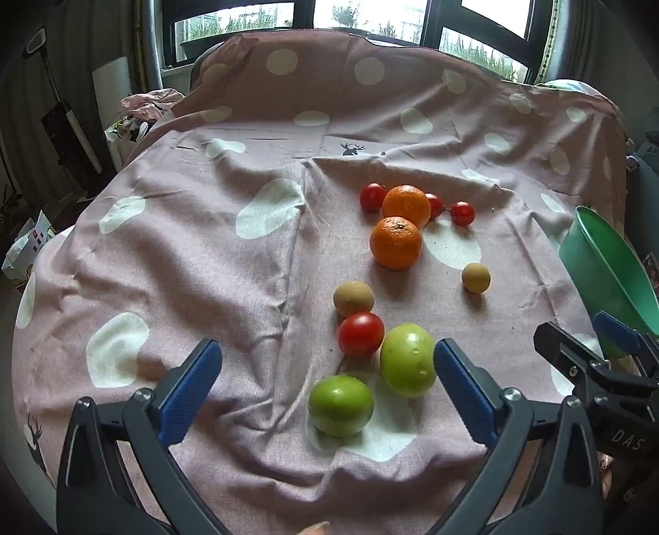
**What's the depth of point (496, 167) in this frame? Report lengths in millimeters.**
380 millimeters.

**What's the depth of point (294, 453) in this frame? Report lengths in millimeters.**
96 millimeters.

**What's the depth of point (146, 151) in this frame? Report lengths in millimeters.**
313 millimeters.

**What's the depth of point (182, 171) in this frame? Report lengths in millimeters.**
278 millimeters.

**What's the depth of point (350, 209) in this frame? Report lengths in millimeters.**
251 millimeters.

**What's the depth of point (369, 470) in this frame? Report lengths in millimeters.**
85 millimeters.

